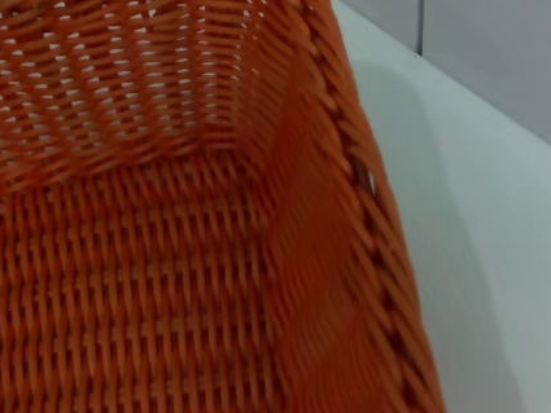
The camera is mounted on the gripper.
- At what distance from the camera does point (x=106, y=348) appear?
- Approximately 31.6 cm
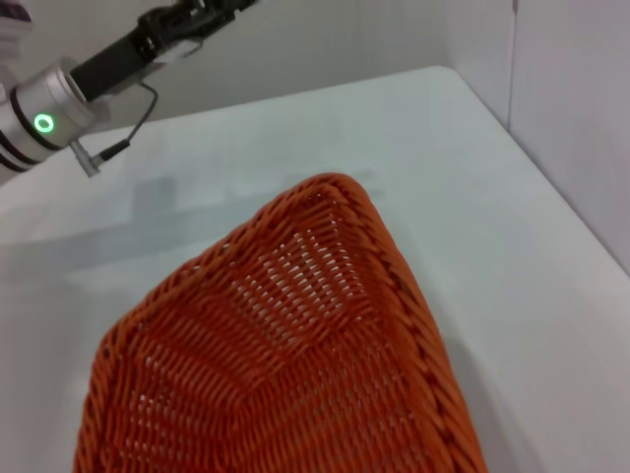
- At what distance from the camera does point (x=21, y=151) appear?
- Approximately 45.0 cm
